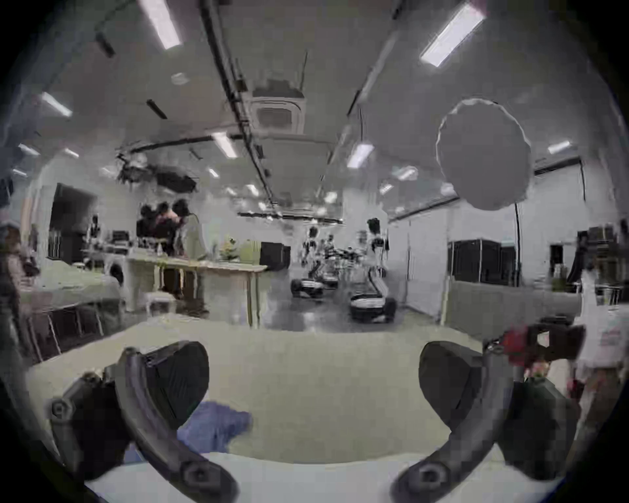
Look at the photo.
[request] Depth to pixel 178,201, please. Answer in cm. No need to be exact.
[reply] 212 centimetres.
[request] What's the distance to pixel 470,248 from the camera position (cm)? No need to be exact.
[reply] 321 centimetres.
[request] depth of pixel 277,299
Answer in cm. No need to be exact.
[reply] 373 centimetres.
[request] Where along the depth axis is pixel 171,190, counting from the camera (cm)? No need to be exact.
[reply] 553 centimetres.
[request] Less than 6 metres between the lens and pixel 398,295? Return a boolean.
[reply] True
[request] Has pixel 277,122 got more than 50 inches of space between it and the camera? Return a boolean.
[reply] True
